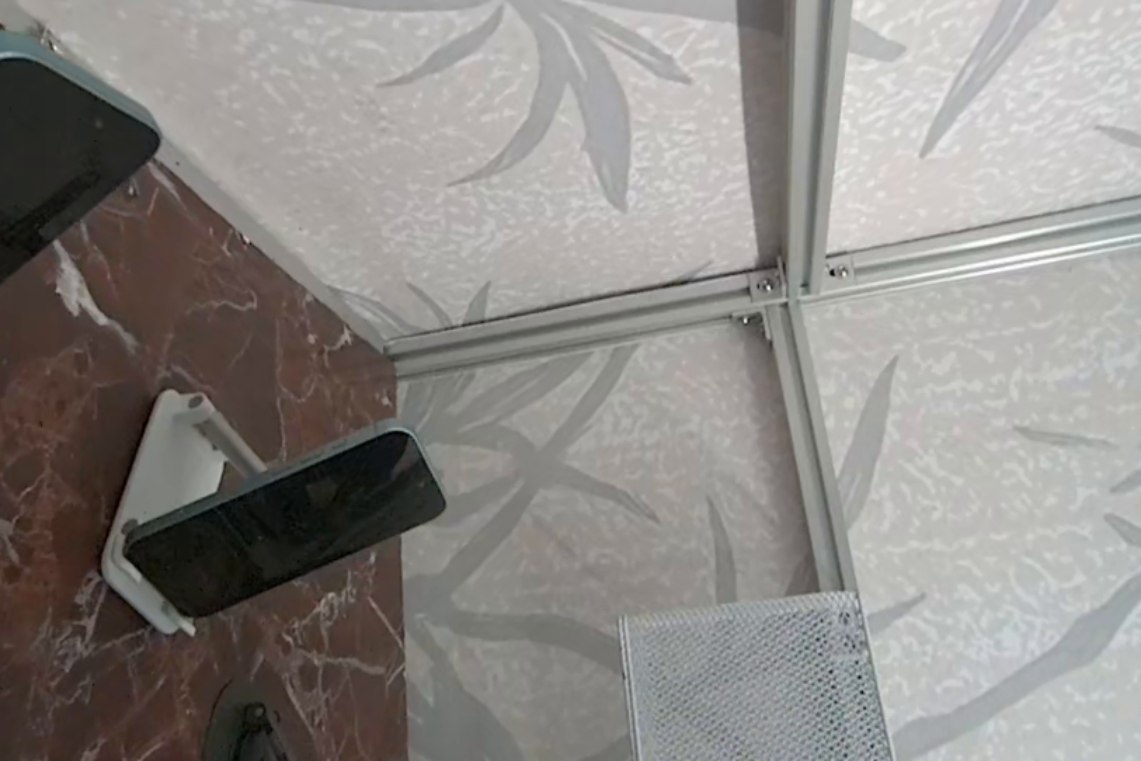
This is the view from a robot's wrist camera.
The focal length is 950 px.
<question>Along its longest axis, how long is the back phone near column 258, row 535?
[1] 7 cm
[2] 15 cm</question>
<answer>2</answer>
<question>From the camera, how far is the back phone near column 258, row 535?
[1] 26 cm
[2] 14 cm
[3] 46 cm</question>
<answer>3</answer>
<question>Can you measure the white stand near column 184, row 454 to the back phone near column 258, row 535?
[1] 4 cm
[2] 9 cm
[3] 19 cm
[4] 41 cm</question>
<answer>2</answer>
